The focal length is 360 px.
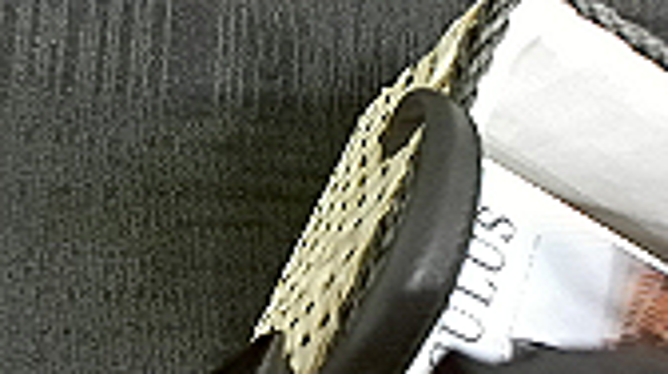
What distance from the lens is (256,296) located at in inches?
10.61

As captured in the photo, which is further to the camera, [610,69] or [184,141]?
[184,141]

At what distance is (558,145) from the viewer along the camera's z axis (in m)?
0.221

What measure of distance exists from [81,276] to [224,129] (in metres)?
0.143

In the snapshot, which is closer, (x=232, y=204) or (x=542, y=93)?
(x=542, y=93)

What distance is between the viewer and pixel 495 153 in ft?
0.834

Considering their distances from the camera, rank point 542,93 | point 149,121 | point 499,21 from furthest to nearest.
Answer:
point 149,121 → point 542,93 → point 499,21

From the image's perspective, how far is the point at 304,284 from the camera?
20.5cm

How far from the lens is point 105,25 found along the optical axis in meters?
0.262

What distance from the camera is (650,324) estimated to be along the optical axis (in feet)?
0.743

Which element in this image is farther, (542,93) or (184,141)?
(184,141)

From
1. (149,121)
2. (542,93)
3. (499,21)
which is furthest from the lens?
(149,121)

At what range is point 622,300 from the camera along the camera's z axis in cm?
22.6

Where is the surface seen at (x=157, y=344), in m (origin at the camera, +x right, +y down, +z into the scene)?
(-0.122, 0.104, 0.251)

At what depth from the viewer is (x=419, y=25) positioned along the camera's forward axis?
334mm

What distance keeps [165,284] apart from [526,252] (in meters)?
0.243

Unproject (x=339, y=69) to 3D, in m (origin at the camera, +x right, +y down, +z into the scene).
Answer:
(0.009, -0.109, 0.306)

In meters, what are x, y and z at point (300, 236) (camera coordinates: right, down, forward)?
(-0.023, 0.031, 0.281)

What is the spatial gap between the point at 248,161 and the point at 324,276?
13.7 centimetres

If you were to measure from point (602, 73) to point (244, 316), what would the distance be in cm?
26.1

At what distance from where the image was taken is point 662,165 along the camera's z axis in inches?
7.71

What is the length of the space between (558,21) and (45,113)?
312 mm

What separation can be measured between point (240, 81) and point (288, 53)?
1.87 inches
